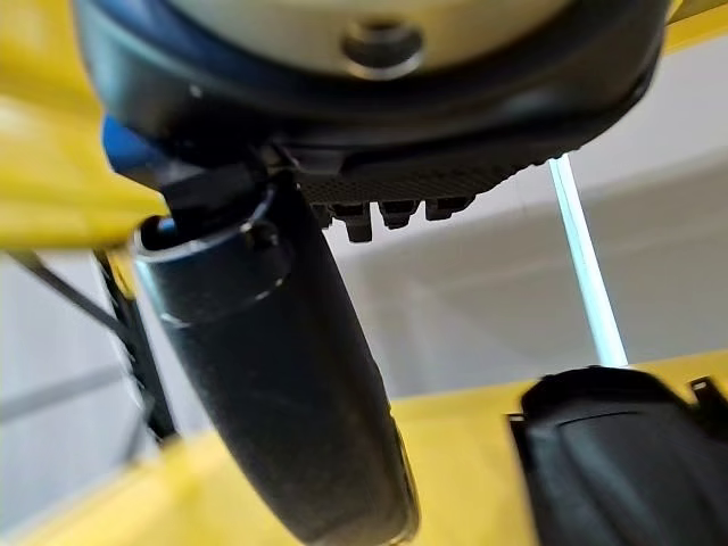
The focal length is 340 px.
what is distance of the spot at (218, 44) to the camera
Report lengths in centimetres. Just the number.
4.1
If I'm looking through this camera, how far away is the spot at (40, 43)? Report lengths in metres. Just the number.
0.134
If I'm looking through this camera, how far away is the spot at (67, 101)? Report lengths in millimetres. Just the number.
158
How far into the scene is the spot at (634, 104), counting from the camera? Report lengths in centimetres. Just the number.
6.3
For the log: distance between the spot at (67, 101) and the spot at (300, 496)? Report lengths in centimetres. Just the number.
19.7
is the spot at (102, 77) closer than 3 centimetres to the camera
no
